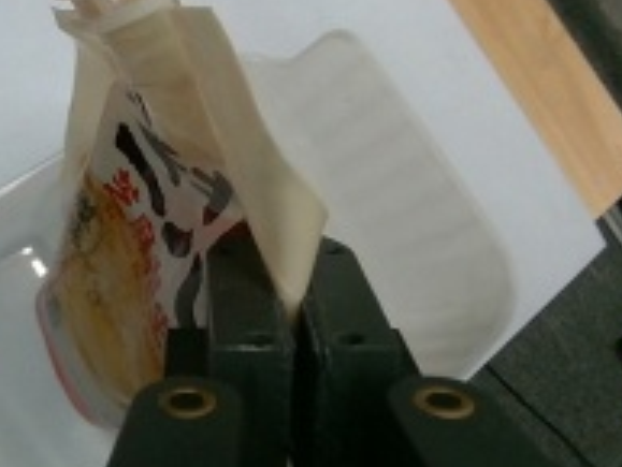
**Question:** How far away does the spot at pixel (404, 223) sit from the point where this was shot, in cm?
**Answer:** 29.0cm

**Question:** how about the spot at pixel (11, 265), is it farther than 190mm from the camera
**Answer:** Yes

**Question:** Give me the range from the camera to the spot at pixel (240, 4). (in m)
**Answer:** 0.346m

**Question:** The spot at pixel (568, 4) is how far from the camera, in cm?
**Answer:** 135.7cm

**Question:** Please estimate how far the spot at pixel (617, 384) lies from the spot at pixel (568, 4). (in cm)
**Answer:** 68.2cm

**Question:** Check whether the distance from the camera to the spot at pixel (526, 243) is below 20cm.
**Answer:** No

